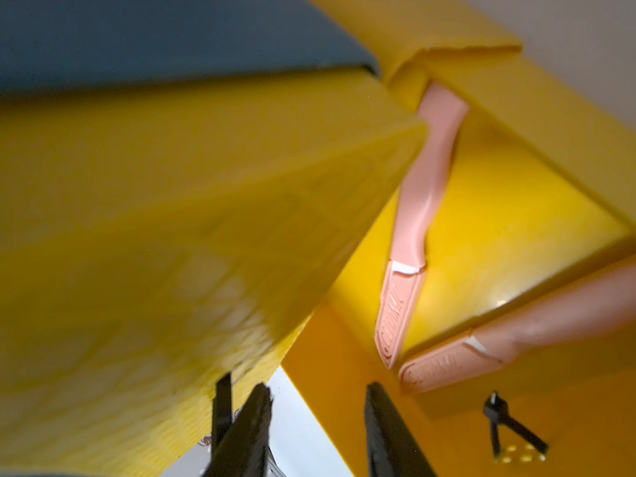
### Please determine whether the spot at pixel (594, 390) is closer to the camera than the spot at pixel (633, 280). Yes or no?
no

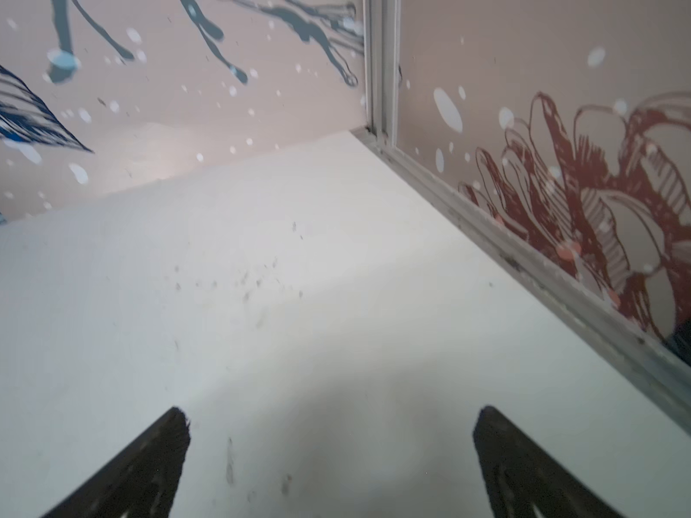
### Please determine whether the spot at pixel (572, 485) is closer to the camera than the spot at pixel (270, 427). Yes or no?
yes

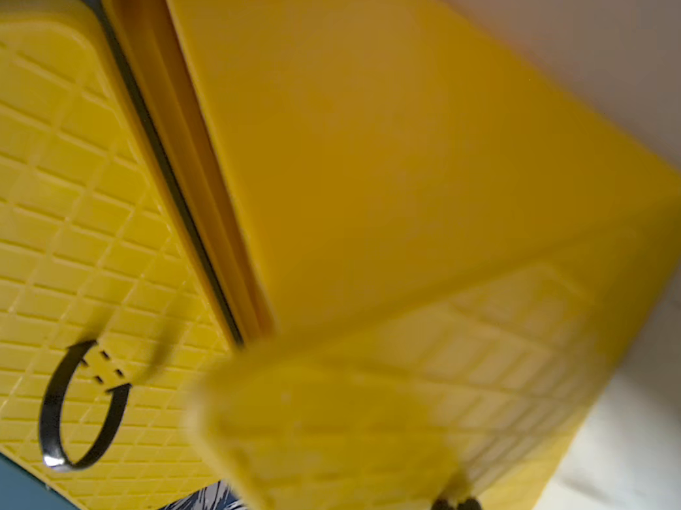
### Please determine whether the spot at pixel (668, 420) is closer to the camera than the spot at pixel (384, 18). Yes or no?
yes

